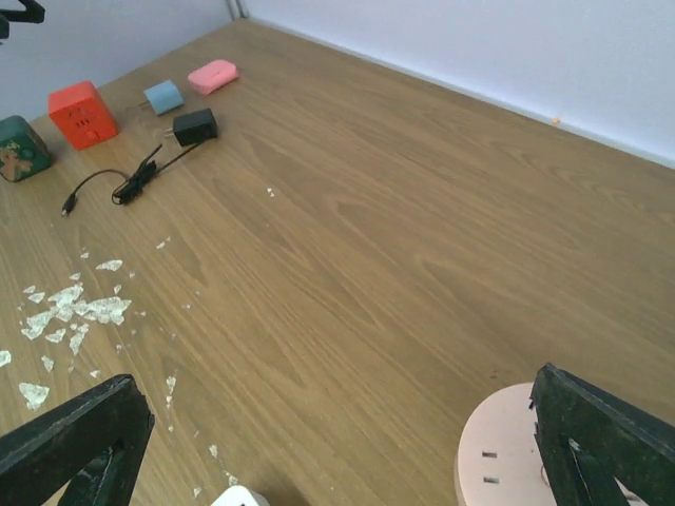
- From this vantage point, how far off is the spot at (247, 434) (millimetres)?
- roughly 281 mm
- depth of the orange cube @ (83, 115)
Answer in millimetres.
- roughly 535 mm
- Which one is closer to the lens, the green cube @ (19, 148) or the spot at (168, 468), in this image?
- the spot at (168, 468)
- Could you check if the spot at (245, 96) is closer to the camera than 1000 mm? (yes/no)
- yes
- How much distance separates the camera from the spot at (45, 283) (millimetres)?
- roughly 406 mm
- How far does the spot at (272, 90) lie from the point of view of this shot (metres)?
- roughly 0.582 m
